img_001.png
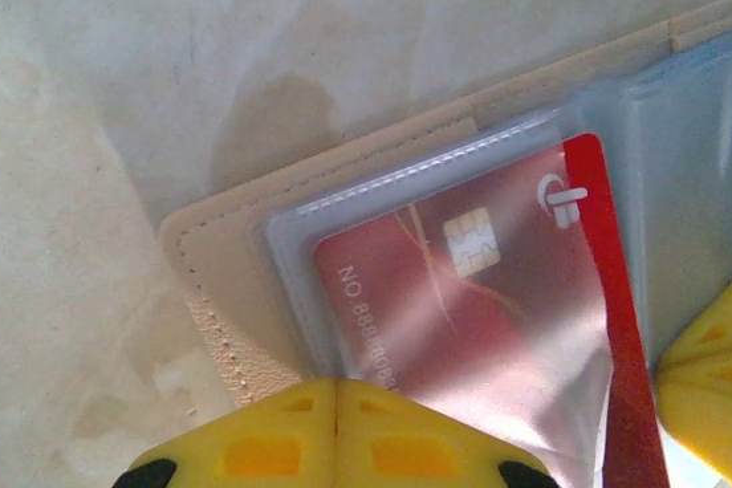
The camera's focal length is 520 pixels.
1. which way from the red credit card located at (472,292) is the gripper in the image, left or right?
left
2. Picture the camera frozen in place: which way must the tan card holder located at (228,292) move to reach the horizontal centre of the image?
right
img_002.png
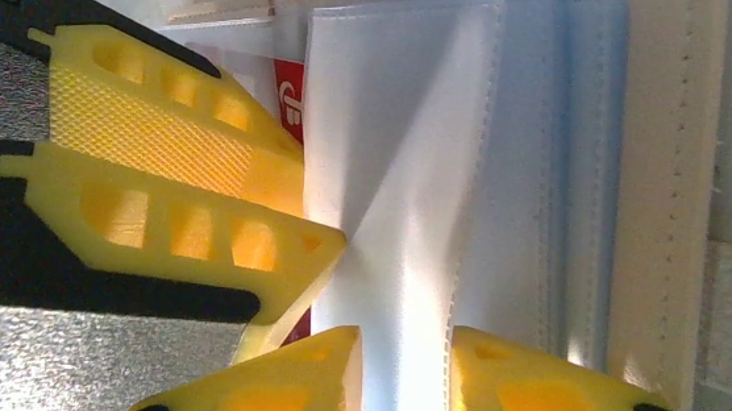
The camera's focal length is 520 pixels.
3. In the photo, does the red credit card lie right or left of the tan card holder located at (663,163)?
left
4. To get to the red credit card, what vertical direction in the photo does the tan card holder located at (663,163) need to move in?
up
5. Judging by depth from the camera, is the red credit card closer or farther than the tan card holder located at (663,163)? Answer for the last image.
farther
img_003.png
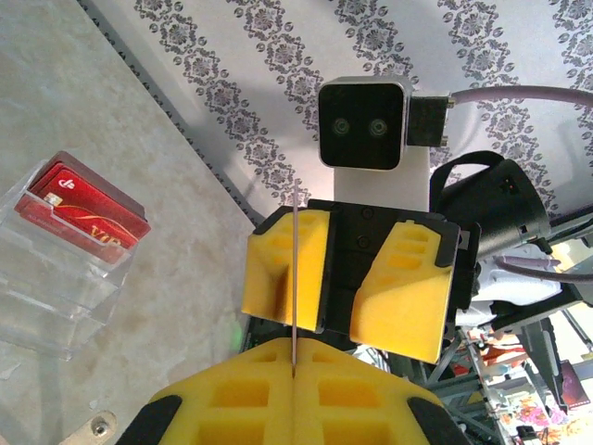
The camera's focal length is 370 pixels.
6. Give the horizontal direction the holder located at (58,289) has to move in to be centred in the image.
right
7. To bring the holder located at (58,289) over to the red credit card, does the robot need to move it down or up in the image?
up
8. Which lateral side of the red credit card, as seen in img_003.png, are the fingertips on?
right
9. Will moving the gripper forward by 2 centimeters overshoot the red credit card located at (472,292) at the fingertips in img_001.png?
Yep
